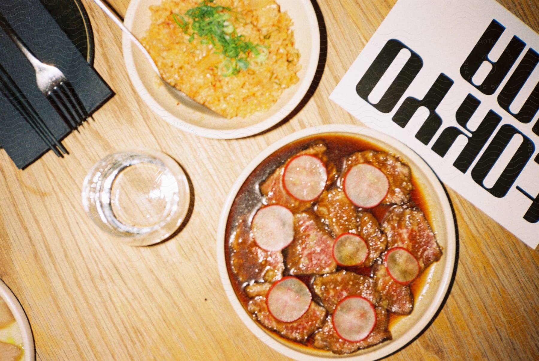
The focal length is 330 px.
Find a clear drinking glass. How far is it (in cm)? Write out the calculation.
Location: (137, 196)
Edges: (82, 188), (189, 202)
Size in the image = √((189 − 82)² + (202 − 188)²) = 108 px
Real size ≈ 9.1 cm
Distance = focal length × real size / size in the image = 330 × 9.1 / 108 = 27.8 cm
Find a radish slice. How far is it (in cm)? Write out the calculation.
Location: (353, 318)
Edges: (346, 340), (361, 297)
Size in the image = √((361 − 346)² + (340 − 297)²) = 46 px
Real size ≈ 3.7 cm
Distance = focal length × real size / size in the image = 330 × 3.7 / 46 = 26.5 cm
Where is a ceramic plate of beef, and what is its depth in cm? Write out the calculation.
Location: (336, 244)
Edges: (225, 290), (448, 199)
Size in the image = √((448 − 225)² + (290 − 199)²) = 241 px
Real size ≈ 19.4 cm
Distance = focal length × real size / size in the image = 330 × 19.4 / 241 = 26.6 cm
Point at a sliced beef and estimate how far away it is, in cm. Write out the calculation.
Location: (348, 346)
Edges: (313, 344), (387, 328)
Size in the image = √((387 − 313)² + (344 − 328)²) = 76 px
Real size ≈ 6.1 cm
Distance = focal length × real size / size in the image = 330 × 6.1 / 76 = 26.5 cm
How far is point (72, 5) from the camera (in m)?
0.267
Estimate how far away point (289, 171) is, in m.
0.265
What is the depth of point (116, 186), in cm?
28.4
